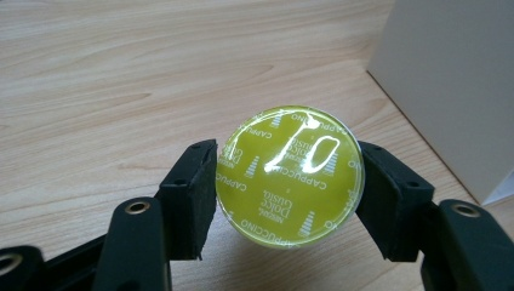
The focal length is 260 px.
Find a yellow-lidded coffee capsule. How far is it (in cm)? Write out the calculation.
Position in the image: (290, 172)
Edges: (290, 107), (290, 247)
Span in the image = 247 - 107 = 140 px
Actual span ≈ 4.7 cm
Depth = focal length * actual span / span in the image = 260 * 4.7 / 140 = 8.7 cm
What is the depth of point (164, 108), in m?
0.187
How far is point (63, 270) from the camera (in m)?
0.059
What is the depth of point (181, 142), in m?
0.171
